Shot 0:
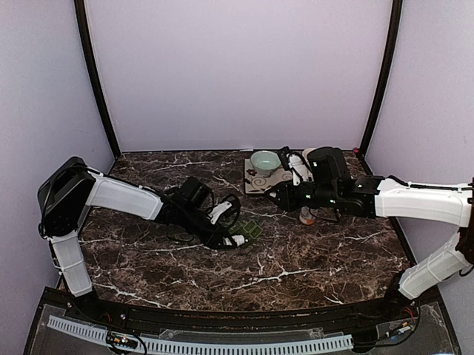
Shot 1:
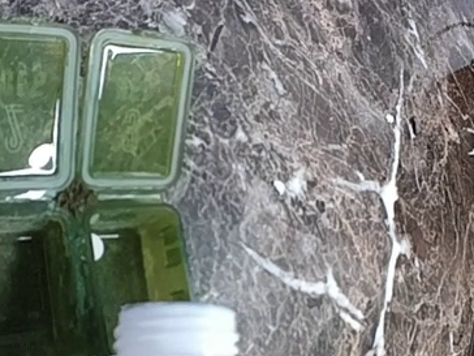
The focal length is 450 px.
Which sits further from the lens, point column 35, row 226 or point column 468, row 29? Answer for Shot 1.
For point column 468, row 29 versus point column 35, row 226, the deeper object is point column 468, row 29.

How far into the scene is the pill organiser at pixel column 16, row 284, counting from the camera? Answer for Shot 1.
The pill organiser at pixel column 16, row 284 appears at a camera distance of 10.4cm.

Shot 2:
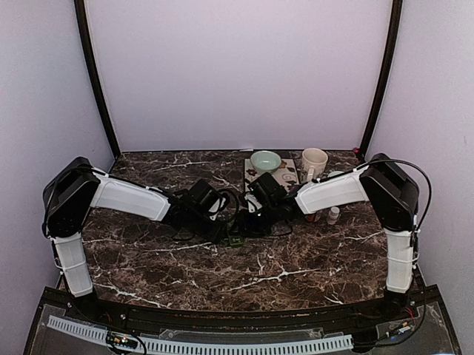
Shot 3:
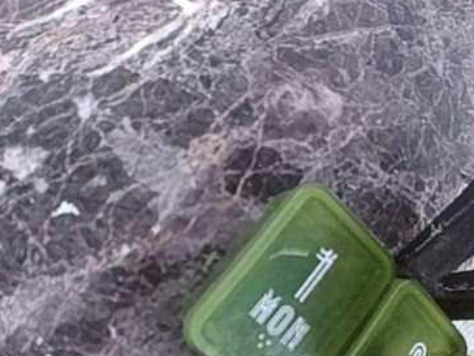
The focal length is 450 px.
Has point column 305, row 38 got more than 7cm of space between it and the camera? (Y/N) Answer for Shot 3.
Y

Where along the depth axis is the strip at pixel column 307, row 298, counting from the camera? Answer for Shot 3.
The range from the camera to the strip at pixel column 307, row 298 is 8.2cm.

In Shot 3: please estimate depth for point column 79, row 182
Point column 79, row 182 has a depth from the camera of 9.9cm.

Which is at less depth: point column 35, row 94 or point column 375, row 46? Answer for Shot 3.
The nearer to the camera, of point column 35, row 94 and point column 375, row 46, is point column 35, row 94.

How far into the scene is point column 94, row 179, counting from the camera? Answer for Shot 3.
Point column 94, row 179 is at a depth of 10.0cm.

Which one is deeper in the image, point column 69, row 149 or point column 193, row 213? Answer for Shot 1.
Out of point column 193, row 213 and point column 69, row 149, the one further from the camera is point column 193, row 213.

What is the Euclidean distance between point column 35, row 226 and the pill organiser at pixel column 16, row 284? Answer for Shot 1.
Taking depth into account, point column 35, row 226 and the pill organiser at pixel column 16, row 284 are 1.8cm apart.

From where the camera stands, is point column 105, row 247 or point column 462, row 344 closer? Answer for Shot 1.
Of point column 105, row 247 and point column 462, row 344, the camera is closer to point column 105, row 247.

